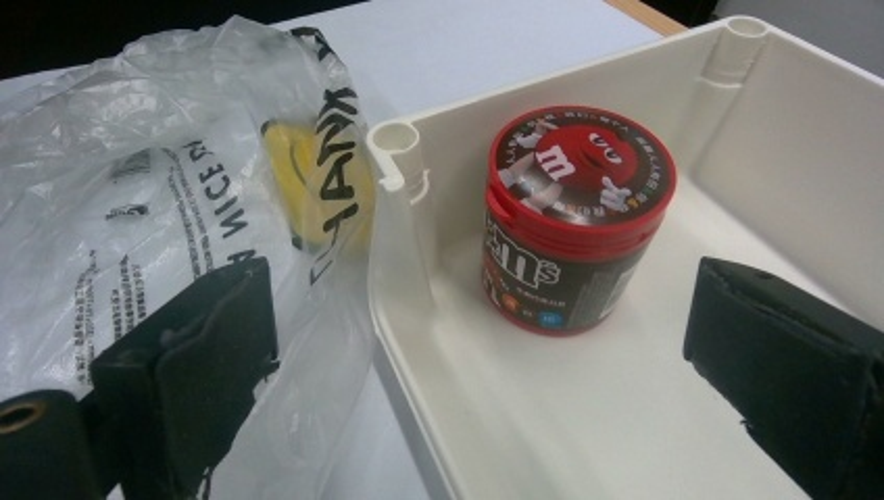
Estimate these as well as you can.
Which way, right or left, should you tell someone standing in front of the camera and facing it to turn so the bag located at <186, 165> is straight ahead? Answer in JSON.
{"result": "right"}
After the wrist spins the camera 180 degrees about its viewing axis, where does the tray located at <576, 417> appear, right or left? Answer in JSON.
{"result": "left"}
Sorting detections by x ascending, would the bag located at <186, 165> come before or after an object sitting exactly at the image centre? Answer in JSON.
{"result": "before"}
